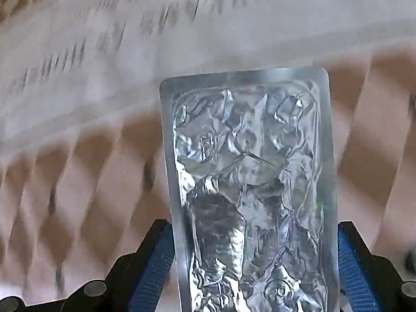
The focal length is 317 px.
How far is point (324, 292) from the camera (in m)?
0.116
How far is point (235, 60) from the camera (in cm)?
29.2
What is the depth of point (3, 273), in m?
0.267
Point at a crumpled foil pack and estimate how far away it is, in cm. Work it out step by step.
Pixel: (252, 207)
Edge pixels: (170, 216), (336, 205)
Apparent size = sqrt((336 - 170)^2 + (216 - 205)^2) = 166 px
Real size: about 6.5 cm
Depth = focal length * real size / apparent size = 317 * 6.5 / 166 = 12.4 cm
